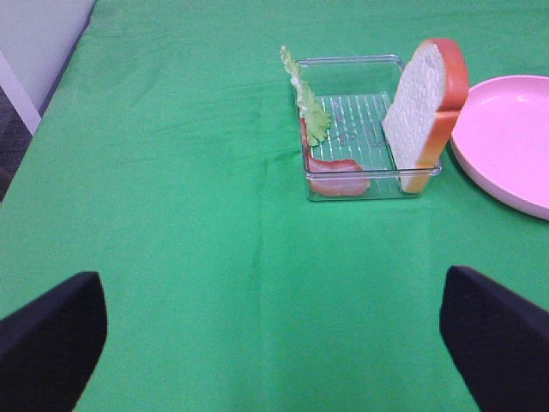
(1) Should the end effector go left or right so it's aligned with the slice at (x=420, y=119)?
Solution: right
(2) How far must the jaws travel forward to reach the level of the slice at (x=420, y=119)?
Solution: about 29.4 centimeters
